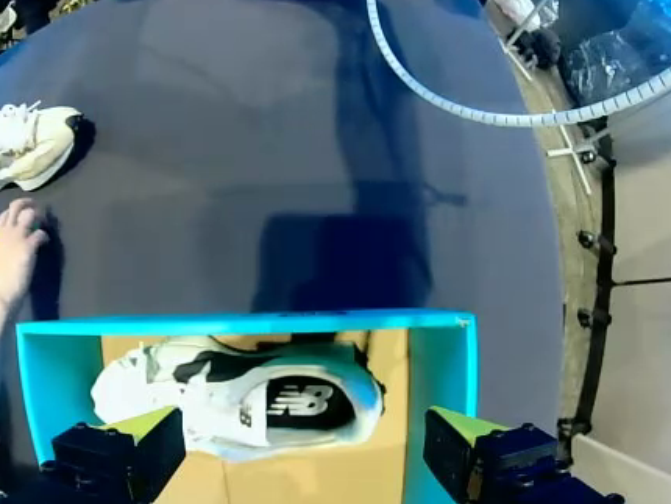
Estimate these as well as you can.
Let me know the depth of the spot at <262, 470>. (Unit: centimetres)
The distance from the camera to the spot at <262, 470> is 30.3 cm.

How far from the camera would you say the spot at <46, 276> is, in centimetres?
Along the camera's viewing axis, the spot at <46, 276> is 31.5 cm out.

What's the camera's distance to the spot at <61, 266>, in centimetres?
In this image, the depth of the spot at <61, 266> is roughly 32.0 cm.

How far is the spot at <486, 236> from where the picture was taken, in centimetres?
From the lens, the spot at <486, 236> is about 37.5 cm away.

